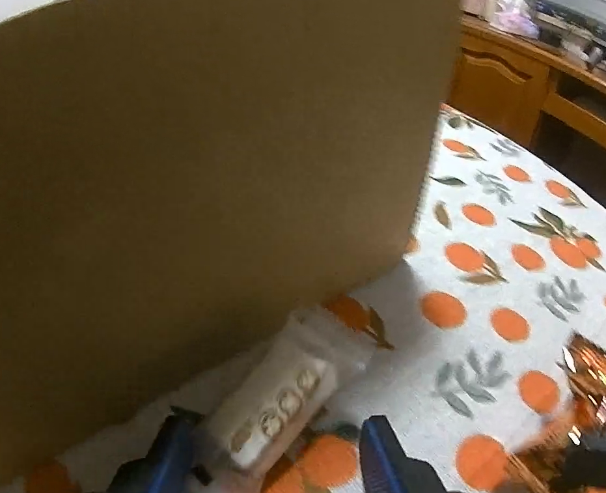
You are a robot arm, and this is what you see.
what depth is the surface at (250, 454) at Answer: 9.7cm
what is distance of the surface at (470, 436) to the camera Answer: 11.9cm
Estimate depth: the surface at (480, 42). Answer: 110.9cm
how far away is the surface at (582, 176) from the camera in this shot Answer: 113.3cm
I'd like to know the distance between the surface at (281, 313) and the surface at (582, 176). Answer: 142.6cm
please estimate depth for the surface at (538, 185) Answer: 24.9cm
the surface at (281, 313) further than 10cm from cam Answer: yep
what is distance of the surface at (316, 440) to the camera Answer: 11.7cm
